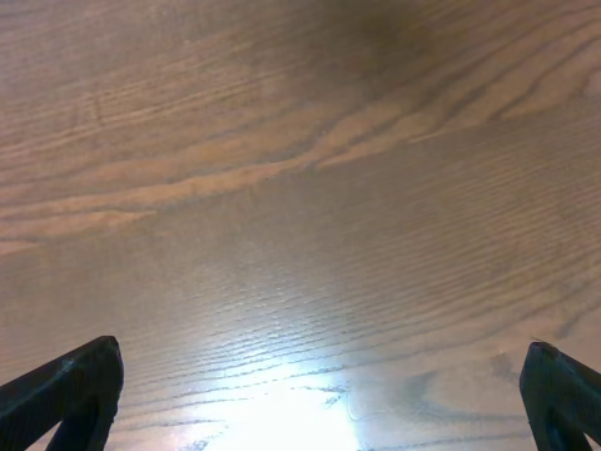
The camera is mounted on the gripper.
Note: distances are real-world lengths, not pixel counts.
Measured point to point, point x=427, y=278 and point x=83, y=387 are 27.6 cm apart.
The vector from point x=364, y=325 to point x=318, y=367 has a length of 5.1 cm.
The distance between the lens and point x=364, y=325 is 32.3 cm.
